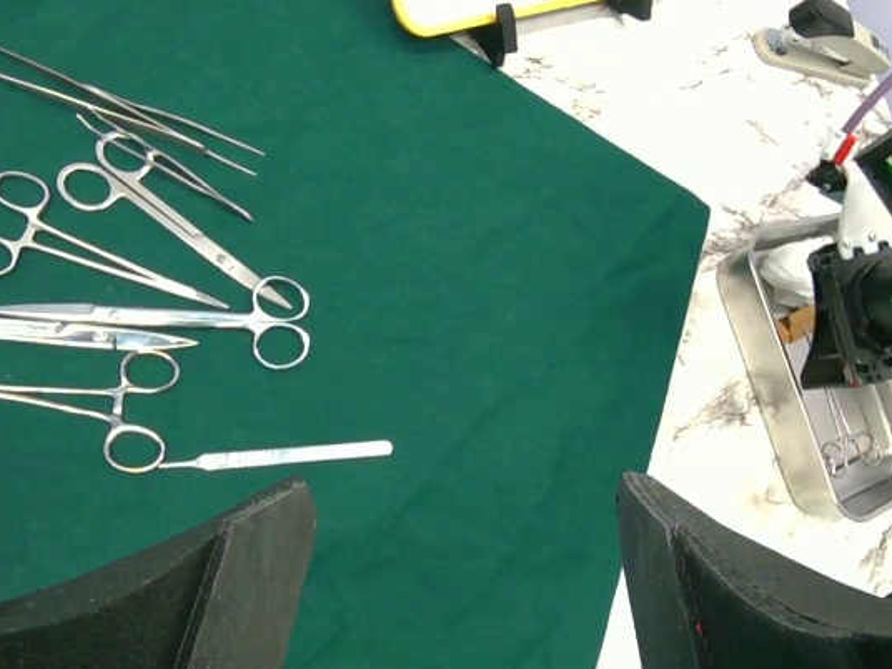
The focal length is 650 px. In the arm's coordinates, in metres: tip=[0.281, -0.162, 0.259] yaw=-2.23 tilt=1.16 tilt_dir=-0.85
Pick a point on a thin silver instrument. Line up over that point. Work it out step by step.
Thin silver instrument: at (117, 267)
Where the gripper would land: (308, 538)
Gap right in the image ≈ -0.111 m
Gap up in the image ≈ 0.142 m
Image right, in the arm's axes = (cos(yaw), sin(yaw)) = (cos(-2.23), sin(-2.23)) = (-0.612, -0.790)
Image up, in the arm's axes = (-sin(yaw), cos(yaw)) = (0.790, -0.612)
Move = gap right × image right + gap up × image up = -0.111 × (-0.612, -0.790) + 0.142 × (0.790, -0.612) = (0.180, 0.001) m
Goal = tip + move = (0.281, -0.162) + (0.180, 0.001) = (0.461, -0.161) m
Distance to move = √(0.180² + 0.001²) = 0.180 m
Lined up already (within 0.02 m)? 0.180 ≥ 0.02, so no
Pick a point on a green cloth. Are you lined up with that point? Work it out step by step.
Green cloth: at (495, 265)
Where the gripper would land: (308, 538)
Gap right in the image ≈ 0.112 m
Gap up in the image ≈ 0.185 m
Image right, in the arm's axes = (cos(yaw), sin(yaw)) = (cos(-2.23), sin(-2.23)) = (-0.612, -0.790)
Image up, in the arm's axes = (-sin(yaw), cos(yaw)) = (0.790, -0.612)
Move = gap right × image right + gap up × image up = 0.112 × (-0.612, -0.790) + 0.185 × (0.790, -0.612) = (0.078, -0.202) m
Goal = tip + move = (0.281, -0.162) + (0.078, -0.202) = (0.359, -0.364) m
Distance to move = √(0.078² + (-0.202)²) = 0.217 m
Lined up (within 0.02 m)? 0.217 ≥ 0.02, so no
